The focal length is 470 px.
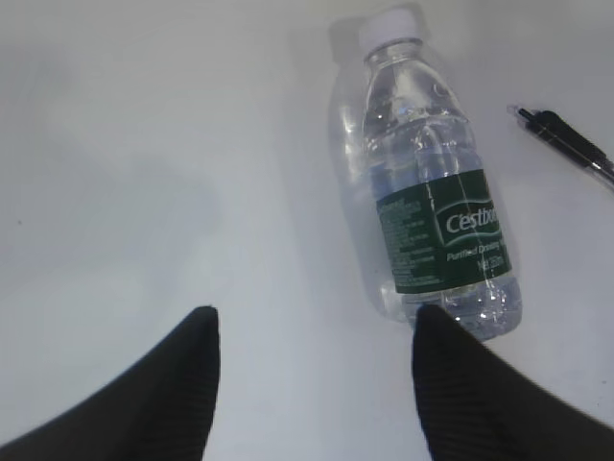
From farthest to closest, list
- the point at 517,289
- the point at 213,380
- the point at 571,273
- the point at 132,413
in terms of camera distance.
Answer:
the point at 571,273
the point at 517,289
the point at 213,380
the point at 132,413

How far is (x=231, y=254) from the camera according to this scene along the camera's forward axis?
0.954 feet

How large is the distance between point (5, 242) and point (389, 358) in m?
0.245

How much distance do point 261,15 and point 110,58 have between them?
9.8 cm

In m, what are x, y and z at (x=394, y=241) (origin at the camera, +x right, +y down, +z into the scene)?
(0.046, 0.014, 0.246)

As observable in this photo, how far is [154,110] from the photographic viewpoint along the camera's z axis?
29.6 cm

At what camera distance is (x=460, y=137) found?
0.783 feet

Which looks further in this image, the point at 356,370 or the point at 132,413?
the point at 356,370

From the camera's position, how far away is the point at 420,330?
109mm

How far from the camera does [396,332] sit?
28.6 centimetres

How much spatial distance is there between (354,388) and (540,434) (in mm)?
231

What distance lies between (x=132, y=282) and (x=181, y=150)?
0.285ft

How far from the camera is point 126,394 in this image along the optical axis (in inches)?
3.13

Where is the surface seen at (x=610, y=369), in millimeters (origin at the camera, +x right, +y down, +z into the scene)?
(180, 91, 282)

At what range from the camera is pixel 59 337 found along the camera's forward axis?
11.42 inches

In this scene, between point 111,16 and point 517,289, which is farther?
point 111,16

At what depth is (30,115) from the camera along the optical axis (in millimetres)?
297
